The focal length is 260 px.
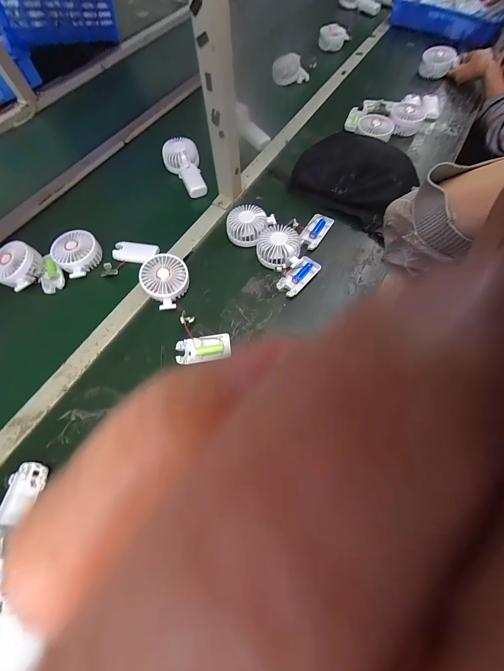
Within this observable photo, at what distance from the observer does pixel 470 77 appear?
735mm

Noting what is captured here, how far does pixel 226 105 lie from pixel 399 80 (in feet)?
2.887

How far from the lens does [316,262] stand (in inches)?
20.06

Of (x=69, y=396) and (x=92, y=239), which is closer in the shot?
(x=69, y=396)

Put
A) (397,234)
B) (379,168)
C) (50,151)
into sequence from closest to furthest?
1. (397,234)
2. (379,168)
3. (50,151)

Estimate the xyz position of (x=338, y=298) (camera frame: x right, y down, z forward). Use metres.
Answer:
(0.164, -0.071, 0.489)

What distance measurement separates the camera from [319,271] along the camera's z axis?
1.669 feet

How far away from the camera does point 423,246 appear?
0.783 ft

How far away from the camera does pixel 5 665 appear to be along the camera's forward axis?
26.6 centimetres

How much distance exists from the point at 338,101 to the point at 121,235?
2.470ft

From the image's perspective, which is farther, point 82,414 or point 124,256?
point 124,256

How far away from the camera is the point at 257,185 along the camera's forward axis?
2.040 ft

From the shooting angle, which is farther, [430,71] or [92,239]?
[430,71]

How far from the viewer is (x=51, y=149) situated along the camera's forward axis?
2.806 ft

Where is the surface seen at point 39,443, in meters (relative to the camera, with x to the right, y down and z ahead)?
(-0.334, 0.170, 0.404)

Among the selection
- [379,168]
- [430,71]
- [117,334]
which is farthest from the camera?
[430,71]

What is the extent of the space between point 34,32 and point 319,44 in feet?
2.944

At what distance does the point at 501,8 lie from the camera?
817mm

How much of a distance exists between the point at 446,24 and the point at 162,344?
140.6 centimetres

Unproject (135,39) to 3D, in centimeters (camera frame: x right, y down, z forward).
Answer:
(-43.5, -111.2, 96.4)

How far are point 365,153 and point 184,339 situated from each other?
0.534m

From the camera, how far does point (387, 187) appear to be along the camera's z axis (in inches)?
20.82

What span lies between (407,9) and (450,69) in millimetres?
338
